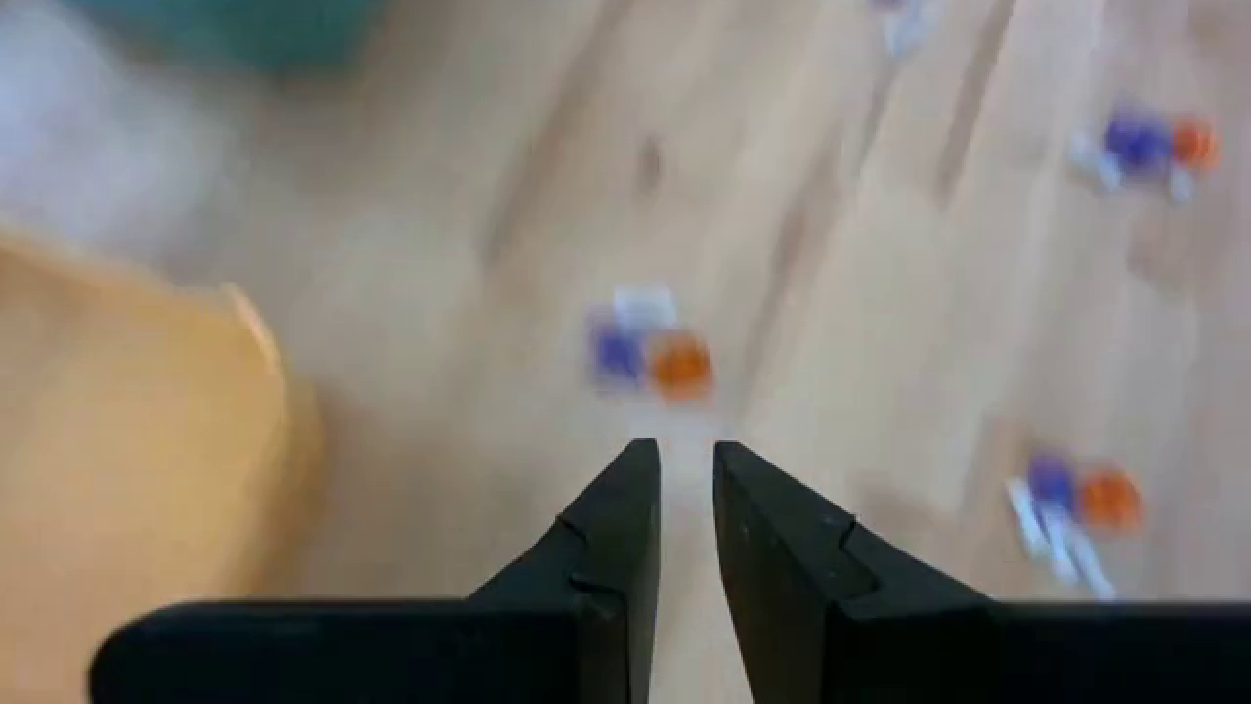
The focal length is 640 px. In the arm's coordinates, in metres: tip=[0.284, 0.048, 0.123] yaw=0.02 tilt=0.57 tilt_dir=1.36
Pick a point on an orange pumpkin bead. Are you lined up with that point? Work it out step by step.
Orange pumpkin bead: at (1197, 143)
Where the gripper would land: (608, 479)
Gap right in the image ≈ 0.276 m
Gap up in the image ≈ 0.156 m
Image right, in the arm's axes = (cos(yaw), sin(yaw)) = (cos(0.02), sin(0.02)) = (1.000, 0.020)
Image up, in the arm's axes = (-sin(yaw), cos(yaw)) = (-0.020, 1.000)
Move = gap right × image right + gap up × image up = 0.276 × (1.000, 0.020) + 0.156 × (-0.020, 1.000) = (0.273, 0.162) m
New position = tip + move = (0.284, 0.048) + (0.273, 0.162) = (0.557, 0.210) m
Distance to move = √(0.273² + 0.162²) = 0.317 m
Lined up (within 0.02 m)? 0.317 ≥ 0.02, so no
